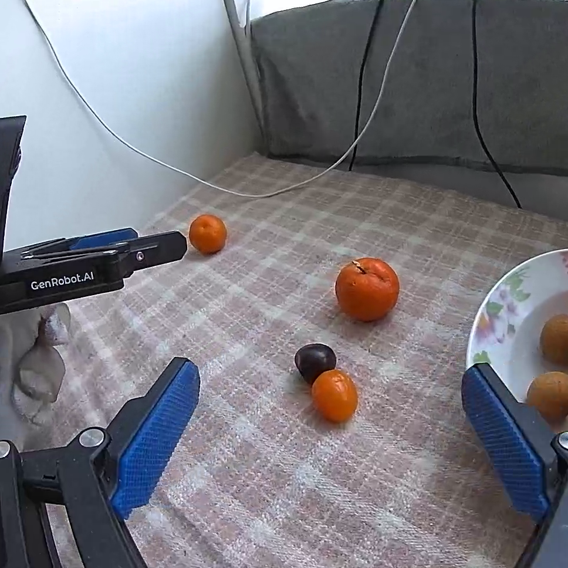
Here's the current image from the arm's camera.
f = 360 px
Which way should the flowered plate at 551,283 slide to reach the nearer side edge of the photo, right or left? Right
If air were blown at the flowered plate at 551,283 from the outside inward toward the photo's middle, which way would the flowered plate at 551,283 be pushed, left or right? Left
